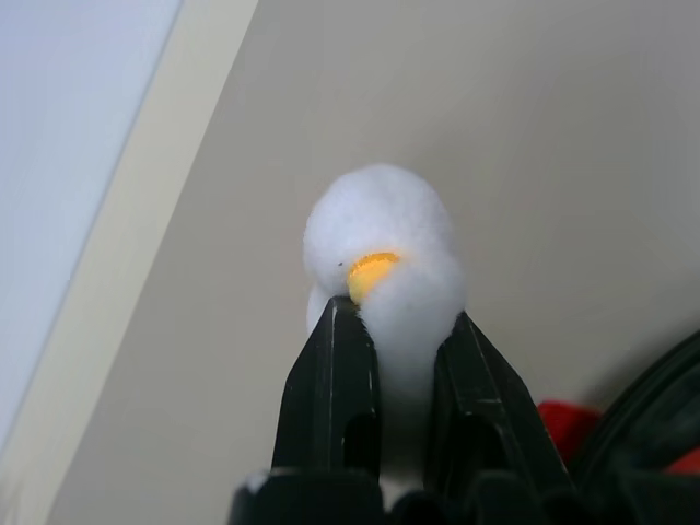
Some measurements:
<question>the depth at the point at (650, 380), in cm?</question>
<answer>around 10.1 cm</answer>
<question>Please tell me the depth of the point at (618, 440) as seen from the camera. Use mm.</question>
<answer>around 102 mm</answer>
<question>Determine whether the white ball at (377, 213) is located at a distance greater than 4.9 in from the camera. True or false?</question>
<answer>false</answer>
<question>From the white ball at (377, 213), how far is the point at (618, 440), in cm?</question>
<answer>around 8.0 cm</answer>
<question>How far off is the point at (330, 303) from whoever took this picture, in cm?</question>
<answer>around 7.7 cm</answer>
